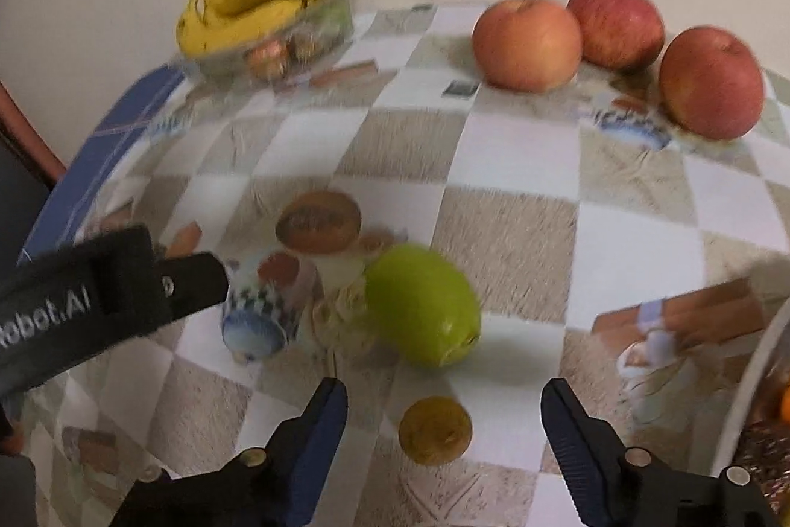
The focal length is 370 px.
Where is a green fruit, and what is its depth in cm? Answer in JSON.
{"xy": [424, 306], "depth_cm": 12.7}
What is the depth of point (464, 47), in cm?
25.1
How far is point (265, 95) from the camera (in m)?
0.257
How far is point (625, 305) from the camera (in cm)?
14.6
